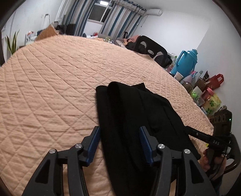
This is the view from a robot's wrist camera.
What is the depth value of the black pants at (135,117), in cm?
13.4 centimetres
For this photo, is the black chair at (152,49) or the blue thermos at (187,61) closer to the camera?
the blue thermos
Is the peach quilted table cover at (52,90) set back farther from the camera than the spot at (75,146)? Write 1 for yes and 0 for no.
1
